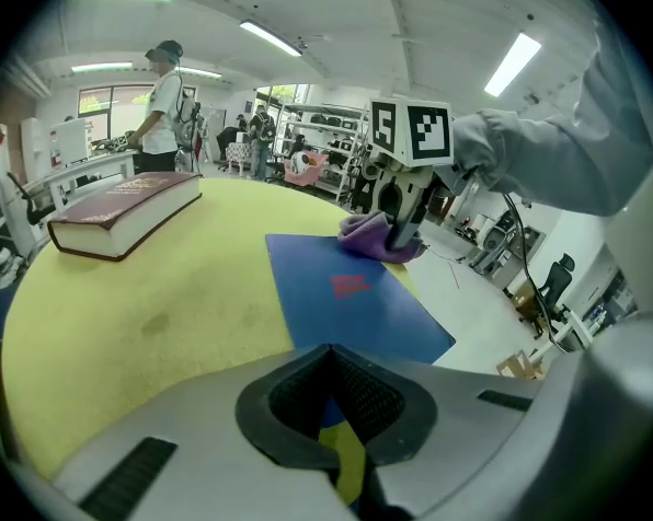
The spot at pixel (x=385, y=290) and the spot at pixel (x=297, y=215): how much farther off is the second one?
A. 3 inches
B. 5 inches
B. 5 inches
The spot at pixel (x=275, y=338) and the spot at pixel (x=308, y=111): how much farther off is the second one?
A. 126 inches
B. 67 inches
A. 126 inches
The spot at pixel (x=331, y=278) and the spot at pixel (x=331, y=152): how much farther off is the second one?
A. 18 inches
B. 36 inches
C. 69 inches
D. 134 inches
D. 134 inches
